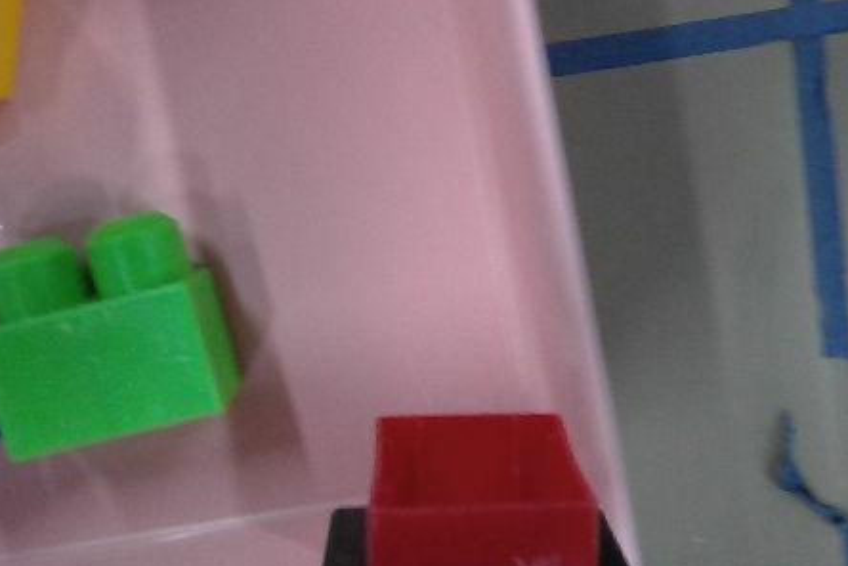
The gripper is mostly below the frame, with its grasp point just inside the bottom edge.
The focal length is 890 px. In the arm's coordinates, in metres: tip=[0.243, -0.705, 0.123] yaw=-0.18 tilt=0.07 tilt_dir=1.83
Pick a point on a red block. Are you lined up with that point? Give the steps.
Red block: at (484, 536)
Spot straight below the gripper: (466, 561)
Offset right in the image ~ 0.002 m
Offset up in the image ~ 0.019 m
Image right, in the arm's axes = (cos(yaw), sin(yaw)) = (cos(-0.18), sin(-0.18)) = (0.984, -0.179)
Image up, in the arm's axes = (-sin(yaw), cos(yaw)) = (0.179, 0.984)
Move = offset right * image right + offset up * image up = 0.002 * (0.984, -0.179) + 0.019 * (0.179, 0.984) = (0.005, 0.018) m
New position = tip + move = (0.243, -0.705) + (0.005, 0.018) = (0.248, -0.687) m
Length of the move = sqrt(0.005**2 + 0.018**2) = 0.019 m
Lined up (within 0.02 m)? 0.019 < 0.02, so yes
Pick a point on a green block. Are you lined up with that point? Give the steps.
Green block: at (111, 350)
Spot straight below the gripper: (466, 561)
Offset right in the image ~ -0.096 m
Offset up in the image ~ 0.024 m
Image right, in the arm's axes = (cos(yaw), sin(yaw)) = (cos(-0.18), sin(-0.18)) = (0.984, -0.179)
Image up, in the arm's axes = (-sin(yaw), cos(yaw)) = (0.179, 0.984)
Move = offset right * image right + offset up * image up = -0.096 * (0.984, -0.179) + 0.024 * (0.179, 0.984) = (-0.090, 0.041) m
New position = tip + move = (0.243, -0.705) + (-0.090, 0.041) = (0.153, -0.664) m
Length of the move = sqrt((-0.090)**2 + 0.041**2) = 0.099 m
Lined up (within 0.02 m)? 0.099 >= 0.02, so no
